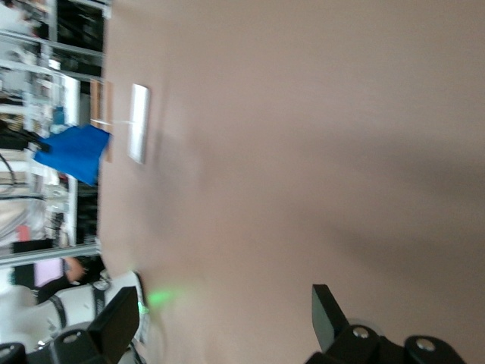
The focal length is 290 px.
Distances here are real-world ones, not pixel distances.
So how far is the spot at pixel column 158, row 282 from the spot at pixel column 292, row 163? roughly 63.1 centimetres
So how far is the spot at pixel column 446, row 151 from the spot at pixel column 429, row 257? roughly 10.3 centimetres
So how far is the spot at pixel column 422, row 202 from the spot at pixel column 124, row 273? roughly 114.1 centimetres
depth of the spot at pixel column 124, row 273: The camera is 115.8 centimetres from the spot at pixel column 124, row 273.
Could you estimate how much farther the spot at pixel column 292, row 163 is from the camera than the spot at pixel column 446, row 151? Roughly 15.6 centimetres.
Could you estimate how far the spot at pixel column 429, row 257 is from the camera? I'd estimate 28.3 centimetres.
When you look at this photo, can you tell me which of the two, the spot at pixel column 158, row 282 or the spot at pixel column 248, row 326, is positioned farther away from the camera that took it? The spot at pixel column 158, row 282 is more distant.
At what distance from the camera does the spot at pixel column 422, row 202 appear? 28.8 centimetres, roughly.
